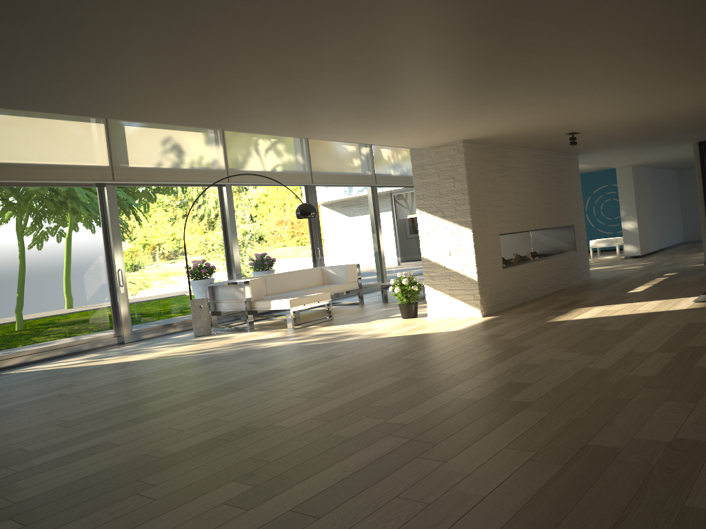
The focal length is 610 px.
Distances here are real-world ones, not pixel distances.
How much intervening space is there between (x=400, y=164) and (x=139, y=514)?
1109 centimetres

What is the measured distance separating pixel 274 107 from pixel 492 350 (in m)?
2.50

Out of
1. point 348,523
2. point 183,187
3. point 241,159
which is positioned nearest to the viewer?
point 348,523

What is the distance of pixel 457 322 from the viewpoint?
6.57 m

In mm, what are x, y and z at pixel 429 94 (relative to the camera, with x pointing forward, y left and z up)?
(4352, -547, 1154)

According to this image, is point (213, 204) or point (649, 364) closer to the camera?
point (649, 364)

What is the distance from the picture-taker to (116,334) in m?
7.92

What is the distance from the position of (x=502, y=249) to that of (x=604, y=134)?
890cm

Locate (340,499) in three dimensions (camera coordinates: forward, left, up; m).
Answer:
(2.31, 0.05, -0.92)

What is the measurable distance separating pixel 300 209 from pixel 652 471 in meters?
6.12

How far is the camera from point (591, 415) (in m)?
2.96

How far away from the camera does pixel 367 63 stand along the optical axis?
11.2 feet

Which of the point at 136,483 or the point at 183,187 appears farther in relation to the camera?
the point at 183,187

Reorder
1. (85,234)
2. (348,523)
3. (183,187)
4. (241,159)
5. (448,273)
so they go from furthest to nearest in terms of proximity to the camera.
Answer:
1. (241,159)
2. (183,187)
3. (85,234)
4. (448,273)
5. (348,523)

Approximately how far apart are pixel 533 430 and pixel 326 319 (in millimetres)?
5235

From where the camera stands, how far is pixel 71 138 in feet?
24.3

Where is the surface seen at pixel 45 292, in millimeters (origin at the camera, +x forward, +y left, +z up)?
(7271, 3653, -426)

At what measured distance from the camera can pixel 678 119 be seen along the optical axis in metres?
6.93

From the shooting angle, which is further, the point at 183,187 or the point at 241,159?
the point at 241,159

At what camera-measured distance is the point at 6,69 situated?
9.45 ft

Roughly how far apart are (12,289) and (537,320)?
5798 mm

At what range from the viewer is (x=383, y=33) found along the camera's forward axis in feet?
9.71

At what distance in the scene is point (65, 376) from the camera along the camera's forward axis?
19.3ft
